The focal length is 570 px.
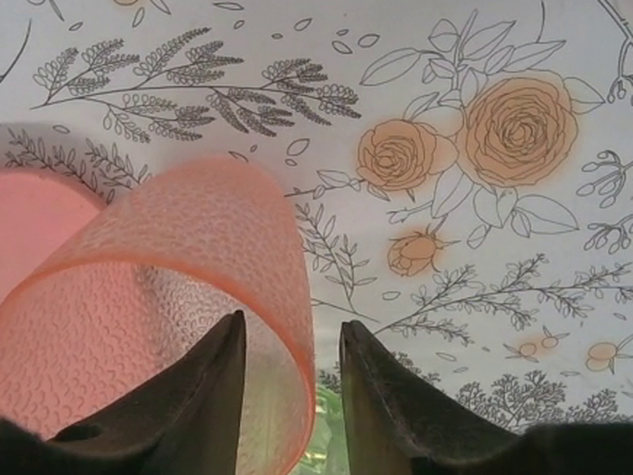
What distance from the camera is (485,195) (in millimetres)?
208

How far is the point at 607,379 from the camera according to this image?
0.798ft

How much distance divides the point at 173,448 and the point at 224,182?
11.3cm

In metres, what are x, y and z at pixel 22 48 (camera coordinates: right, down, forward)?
(-0.098, -0.063, 0.189)

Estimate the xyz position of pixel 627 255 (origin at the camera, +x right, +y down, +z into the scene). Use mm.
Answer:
(117, 7, 217)

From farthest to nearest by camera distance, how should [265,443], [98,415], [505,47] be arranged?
[505,47]
[265,443]
[98,415]

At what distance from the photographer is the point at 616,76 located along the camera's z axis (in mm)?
188

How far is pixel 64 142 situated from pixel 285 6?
0.301ft

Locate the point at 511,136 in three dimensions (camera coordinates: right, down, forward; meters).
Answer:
(0.066, -0.034, 0.198)

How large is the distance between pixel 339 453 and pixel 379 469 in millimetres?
149

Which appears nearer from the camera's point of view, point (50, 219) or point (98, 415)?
point (98, 415)

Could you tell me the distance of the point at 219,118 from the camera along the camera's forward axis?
0.649 feet

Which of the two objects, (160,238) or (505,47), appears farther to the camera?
(505,47)

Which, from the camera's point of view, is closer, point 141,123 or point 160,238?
point 160,238

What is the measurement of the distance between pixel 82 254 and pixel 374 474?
0.235 ft

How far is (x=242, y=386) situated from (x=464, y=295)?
121 millimetres

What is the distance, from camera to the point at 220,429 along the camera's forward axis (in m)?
0.097

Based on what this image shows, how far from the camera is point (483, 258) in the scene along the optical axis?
0.219 meters

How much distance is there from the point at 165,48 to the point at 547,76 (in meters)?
0.125

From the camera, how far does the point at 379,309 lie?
0.758 feet

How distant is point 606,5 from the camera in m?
0.178

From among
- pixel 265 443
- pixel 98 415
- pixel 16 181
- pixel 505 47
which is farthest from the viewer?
pixel 16 181

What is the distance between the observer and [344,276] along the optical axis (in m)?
0.225
